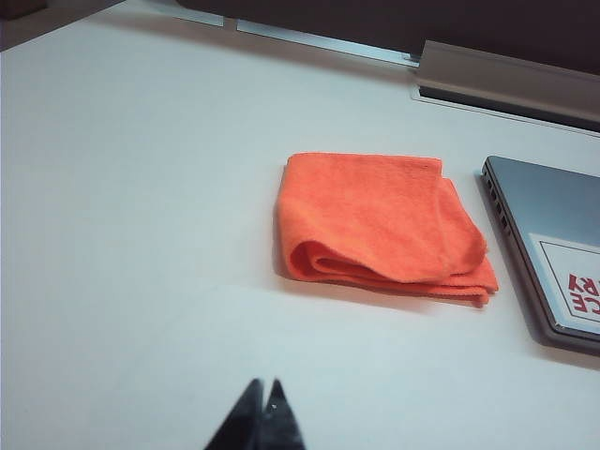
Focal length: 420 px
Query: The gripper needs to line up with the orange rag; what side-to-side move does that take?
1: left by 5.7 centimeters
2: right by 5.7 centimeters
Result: 2
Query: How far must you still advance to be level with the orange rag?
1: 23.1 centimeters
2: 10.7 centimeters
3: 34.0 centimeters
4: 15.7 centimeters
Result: 1
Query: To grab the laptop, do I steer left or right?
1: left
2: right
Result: 2
